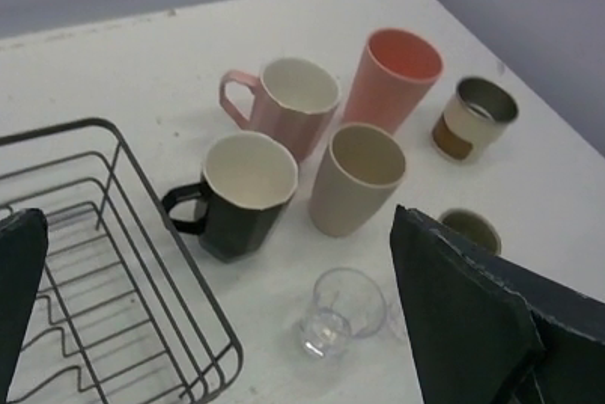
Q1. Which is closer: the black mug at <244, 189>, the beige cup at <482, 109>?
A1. black mug

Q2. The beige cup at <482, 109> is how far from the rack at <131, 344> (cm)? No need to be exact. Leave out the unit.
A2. 49

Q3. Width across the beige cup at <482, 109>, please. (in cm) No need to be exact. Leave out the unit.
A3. 7

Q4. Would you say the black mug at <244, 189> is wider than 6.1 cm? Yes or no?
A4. Yes

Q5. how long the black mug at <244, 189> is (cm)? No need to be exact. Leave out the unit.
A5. 11

